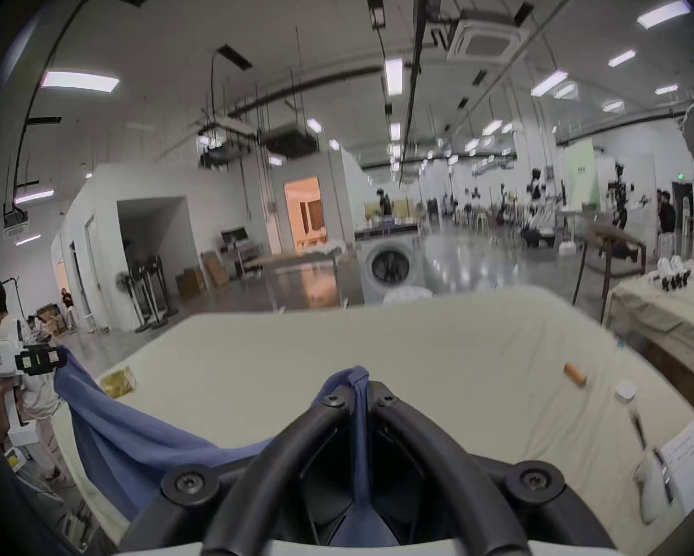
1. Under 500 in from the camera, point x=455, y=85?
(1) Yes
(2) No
1
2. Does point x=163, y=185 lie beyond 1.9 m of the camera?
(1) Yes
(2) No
1
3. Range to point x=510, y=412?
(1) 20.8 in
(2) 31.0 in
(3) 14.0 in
3
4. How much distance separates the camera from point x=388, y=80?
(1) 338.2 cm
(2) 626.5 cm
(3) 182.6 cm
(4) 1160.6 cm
1
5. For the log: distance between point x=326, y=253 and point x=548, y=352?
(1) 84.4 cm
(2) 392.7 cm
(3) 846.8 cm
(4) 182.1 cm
4
